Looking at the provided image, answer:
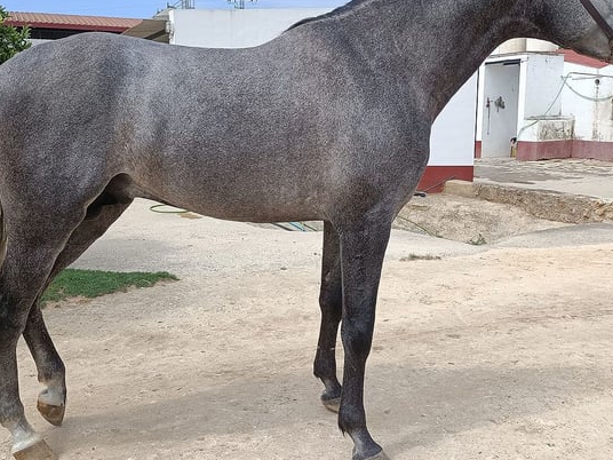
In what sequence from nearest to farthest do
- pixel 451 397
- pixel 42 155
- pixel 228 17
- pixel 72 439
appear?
pixel 42 155, pixel 72 439, pixel 451 397, pixel 228 17

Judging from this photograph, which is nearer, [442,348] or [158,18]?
[442,348]

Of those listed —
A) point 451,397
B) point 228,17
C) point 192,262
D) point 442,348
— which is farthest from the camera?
point 228,17

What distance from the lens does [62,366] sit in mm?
3067

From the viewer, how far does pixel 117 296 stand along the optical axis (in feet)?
17.9

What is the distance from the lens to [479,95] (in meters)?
22.2

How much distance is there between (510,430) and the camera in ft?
10.1

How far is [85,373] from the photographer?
12.4 ft

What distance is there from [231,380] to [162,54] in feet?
6.48

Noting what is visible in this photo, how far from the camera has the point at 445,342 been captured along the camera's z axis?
4.39 m

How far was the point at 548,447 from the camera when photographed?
9.58ft

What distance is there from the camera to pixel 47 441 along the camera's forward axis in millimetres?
2924

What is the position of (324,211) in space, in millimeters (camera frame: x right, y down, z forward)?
(75, -82, 2635)

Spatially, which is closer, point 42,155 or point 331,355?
point 42,155

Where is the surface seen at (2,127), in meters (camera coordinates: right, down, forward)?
(-1.26, -0.42, 2.49)

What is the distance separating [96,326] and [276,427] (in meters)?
2.17

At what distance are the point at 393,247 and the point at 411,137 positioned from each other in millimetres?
5268

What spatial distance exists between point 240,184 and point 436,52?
104 cm

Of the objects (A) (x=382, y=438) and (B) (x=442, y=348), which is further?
(B) (x=442, y=348)

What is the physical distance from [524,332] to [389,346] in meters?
1.09

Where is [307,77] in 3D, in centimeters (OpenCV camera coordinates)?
(0, -64, 256)

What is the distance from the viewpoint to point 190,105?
253 centimetres

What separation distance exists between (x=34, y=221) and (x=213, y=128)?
0.83 meters
